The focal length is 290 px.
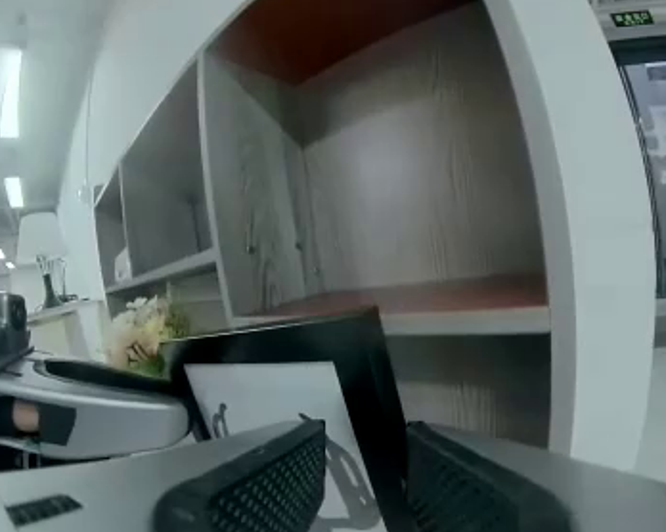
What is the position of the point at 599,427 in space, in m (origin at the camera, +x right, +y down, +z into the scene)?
(0.244, 0.150, 0.177)

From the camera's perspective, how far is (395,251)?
29.5cm

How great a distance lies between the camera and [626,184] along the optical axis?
15.7 cm

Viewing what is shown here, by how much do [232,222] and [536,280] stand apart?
10.43 inches

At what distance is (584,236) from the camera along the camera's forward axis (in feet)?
0.60

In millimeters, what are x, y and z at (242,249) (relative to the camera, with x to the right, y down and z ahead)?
(-88, -16, 278)

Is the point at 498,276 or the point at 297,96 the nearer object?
the point at 498,276

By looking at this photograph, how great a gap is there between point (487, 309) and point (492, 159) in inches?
6.42

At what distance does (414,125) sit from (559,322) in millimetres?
233

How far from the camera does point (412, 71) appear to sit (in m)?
0.26

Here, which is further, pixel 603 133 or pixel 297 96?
pixel 297 96

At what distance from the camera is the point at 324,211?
34.7 centimetres

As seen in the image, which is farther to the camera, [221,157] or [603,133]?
[221,157]

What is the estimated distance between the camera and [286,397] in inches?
4.85

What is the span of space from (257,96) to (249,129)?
1.85 inches

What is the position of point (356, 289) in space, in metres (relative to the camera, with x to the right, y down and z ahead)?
(0.026, 0.026, 0.316)

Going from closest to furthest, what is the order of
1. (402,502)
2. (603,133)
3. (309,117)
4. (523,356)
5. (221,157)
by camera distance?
1. (402,502)
2. (603,133)
3. (523,356)
4. (221,157)
5. (309,117)

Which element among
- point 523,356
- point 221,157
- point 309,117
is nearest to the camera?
point 523,356

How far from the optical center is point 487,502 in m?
0.05

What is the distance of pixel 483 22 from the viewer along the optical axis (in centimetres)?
20.7

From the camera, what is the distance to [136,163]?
0.46 meters

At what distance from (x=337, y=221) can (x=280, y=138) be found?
12.1cm

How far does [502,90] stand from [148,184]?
0.56 m
